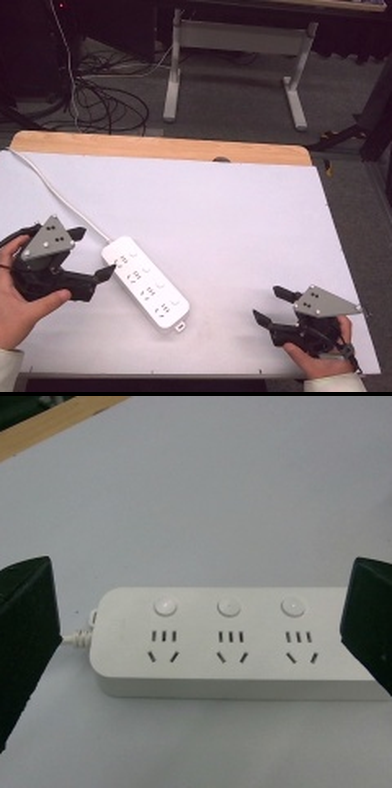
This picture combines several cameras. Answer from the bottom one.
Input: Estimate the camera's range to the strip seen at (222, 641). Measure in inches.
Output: 8.8
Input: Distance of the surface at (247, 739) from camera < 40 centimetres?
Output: yes
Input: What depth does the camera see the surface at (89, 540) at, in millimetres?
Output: 319
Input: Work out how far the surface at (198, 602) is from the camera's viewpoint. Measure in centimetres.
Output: 24.1
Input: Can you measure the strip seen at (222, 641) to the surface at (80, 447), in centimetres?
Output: 31.6
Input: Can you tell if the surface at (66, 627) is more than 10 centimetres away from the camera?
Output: yes
